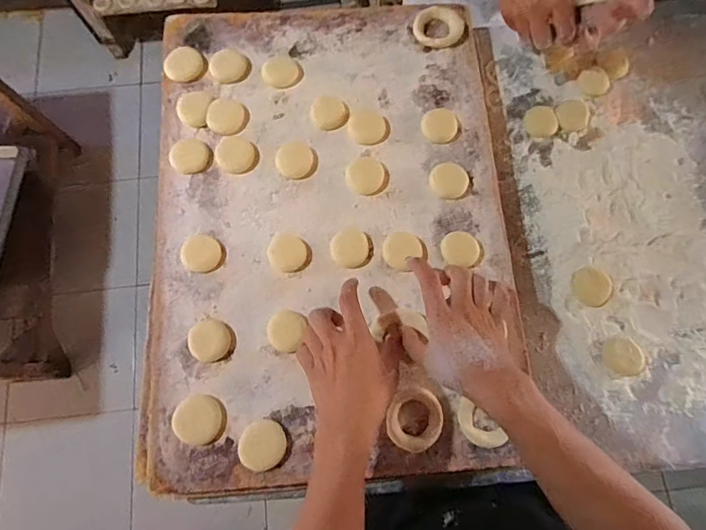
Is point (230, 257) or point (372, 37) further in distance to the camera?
point (372, 37)

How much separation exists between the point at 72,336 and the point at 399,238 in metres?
1.383

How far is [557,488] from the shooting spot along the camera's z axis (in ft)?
1.291

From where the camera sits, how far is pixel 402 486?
51.8cm

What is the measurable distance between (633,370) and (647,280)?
0.396 ft

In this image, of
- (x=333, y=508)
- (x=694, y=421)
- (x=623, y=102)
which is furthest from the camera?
(x=623, y=102)

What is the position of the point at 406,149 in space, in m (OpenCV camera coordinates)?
(0.069, -0.149, 0.572)

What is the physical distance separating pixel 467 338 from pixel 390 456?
0.530ft

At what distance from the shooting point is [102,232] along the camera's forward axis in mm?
1634

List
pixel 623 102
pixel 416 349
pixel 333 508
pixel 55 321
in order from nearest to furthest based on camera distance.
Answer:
pixel 333 508 < pixel 416 349 < pixel 623 102 < pixel 55 321

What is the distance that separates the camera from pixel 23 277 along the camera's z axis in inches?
53.59

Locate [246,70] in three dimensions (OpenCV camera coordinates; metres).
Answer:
(-0.144, -0.261, 0.597)

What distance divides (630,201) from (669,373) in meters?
0.228

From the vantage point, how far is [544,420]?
0.400m

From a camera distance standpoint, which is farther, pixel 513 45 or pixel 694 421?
pixel 513 45

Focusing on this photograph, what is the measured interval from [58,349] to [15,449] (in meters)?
0.353

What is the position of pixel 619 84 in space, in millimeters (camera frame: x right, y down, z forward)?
(391, -264, 650)

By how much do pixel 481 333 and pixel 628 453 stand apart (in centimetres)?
26.3

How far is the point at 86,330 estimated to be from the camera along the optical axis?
150.0 centimetres

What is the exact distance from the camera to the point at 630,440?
1.723 ft

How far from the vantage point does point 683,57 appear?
0.662 metres

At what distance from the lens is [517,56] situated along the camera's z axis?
670mm

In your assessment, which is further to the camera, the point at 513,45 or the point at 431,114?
the point at 513,45
